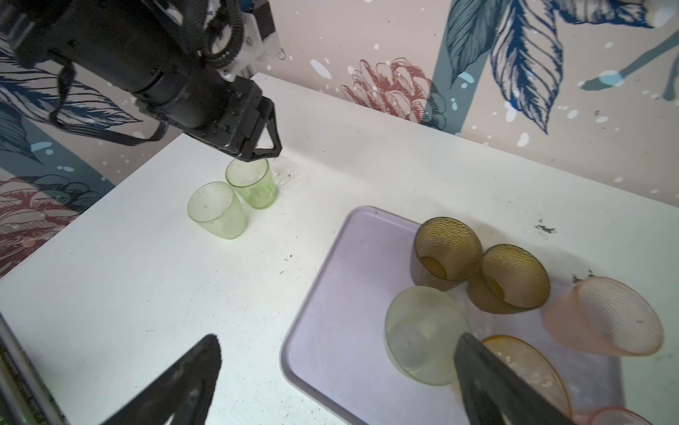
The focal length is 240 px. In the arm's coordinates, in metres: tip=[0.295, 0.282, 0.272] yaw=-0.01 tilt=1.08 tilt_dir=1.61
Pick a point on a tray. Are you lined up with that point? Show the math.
Tray: at (336, 363)
Spot straight below the gripper: (355, 374)
Gap right in the image ≈ -0.024 m
Gap up in the image ≈ 0.011 m
Image right, in the arm's axes = (cos(yaw), sin(yaw)) = (cos(-0.01), sin(-0.01)) = (1.000, -0.010)
Image up, in the arm's axes = (-sin(yaw), cos(yaw)) = (0.010, 1.000)
Move = gap right * image right + gap up * image up = -0.024 * (1.000, -0.010) + 0.011 * (0.010, 1.000) = (-0.024, 0.011) m
Goal = tip + move = (0.295, 0.282) + (-0.024, 0.011) = (0.271, 0.293) m
Length of the move = sqrt((-0.024)^2 + 0.011^2) = 0.026 m
Lined up (within 0.02 m)? 0.026 >= 0.02, so no
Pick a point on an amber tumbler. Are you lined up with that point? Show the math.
Amber tumbler: at (446, 254)
Spot straight below the gripper: (355, 374)
Gap right in the image ≈ 0.140 m
Gap up in the image ≈ 0.133 m
Image right, in the arm's axes = (cos(yaw), sin(yaw)) = (cos(-0.01), sin(-0.01)) = (1.000, -0.010)
Image up, in the arm's axes = (-sin(yaw), cos(yaw)) = (0.010, 1.000)
Move = gap right * image right + gap up * image up = 0.140 * (1.000, -0.010) + 0.133 * (0.010, 1.000) = (0.141, 0.132) m
Goal = tip + move = (0.295, 0.282) + (0.141, 0.132) = (0.436, 0.414) m
Length of the move = sqrt(0.141^2 + 0.132^2) = 0.193 m
Lined up (within 0.02 m)? 0.193 >= 0.02, so no
